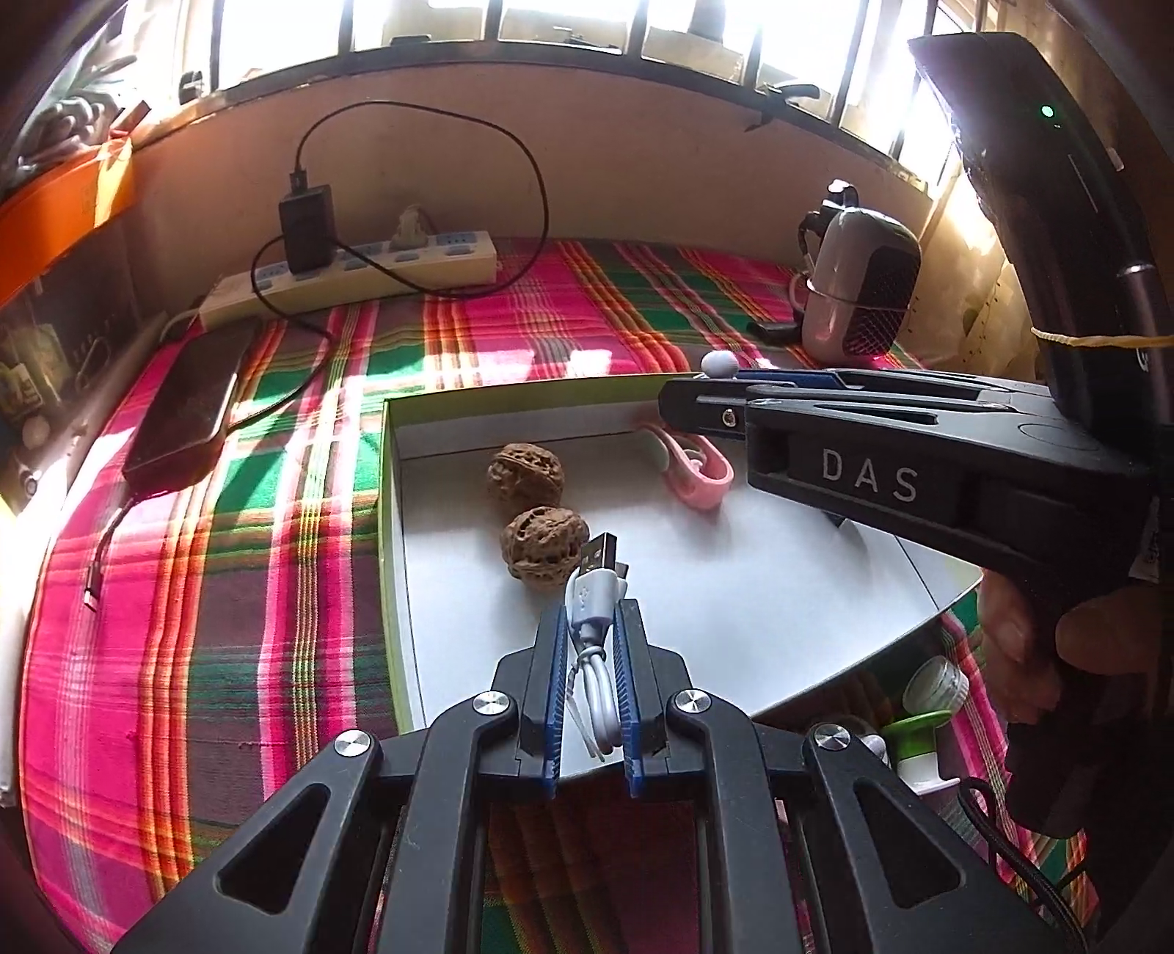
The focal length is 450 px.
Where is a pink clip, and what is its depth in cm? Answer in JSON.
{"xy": [698, 475], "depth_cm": 18.5}
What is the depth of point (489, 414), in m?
0.19
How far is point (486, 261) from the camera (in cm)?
30.9
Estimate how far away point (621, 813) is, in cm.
11.5
